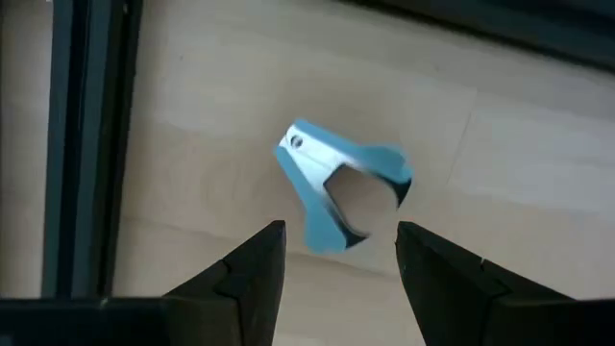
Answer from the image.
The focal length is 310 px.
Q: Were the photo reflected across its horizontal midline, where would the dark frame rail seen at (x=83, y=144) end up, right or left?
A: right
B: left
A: B
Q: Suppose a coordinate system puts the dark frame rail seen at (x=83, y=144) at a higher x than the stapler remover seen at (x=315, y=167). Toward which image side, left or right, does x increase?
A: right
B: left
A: B
